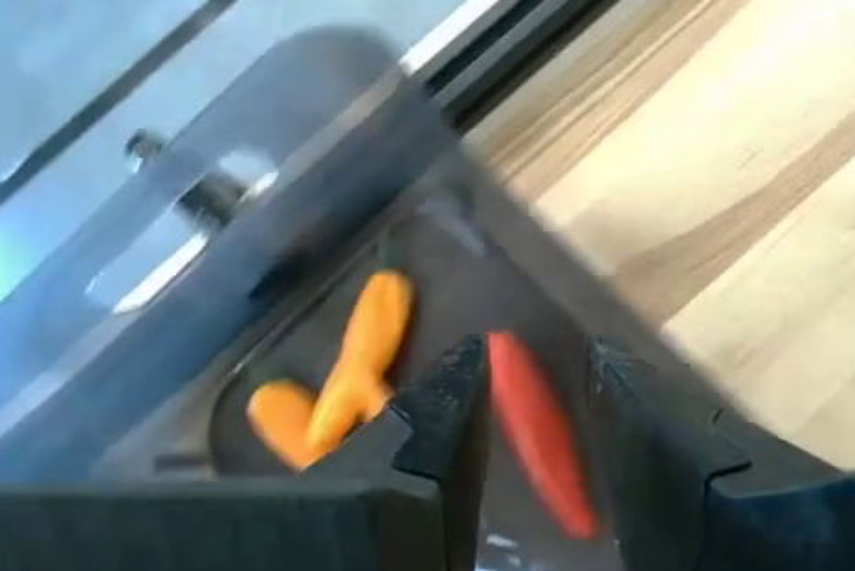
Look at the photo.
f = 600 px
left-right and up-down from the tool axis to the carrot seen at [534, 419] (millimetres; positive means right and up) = 3, -43
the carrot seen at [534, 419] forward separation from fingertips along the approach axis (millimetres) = 43
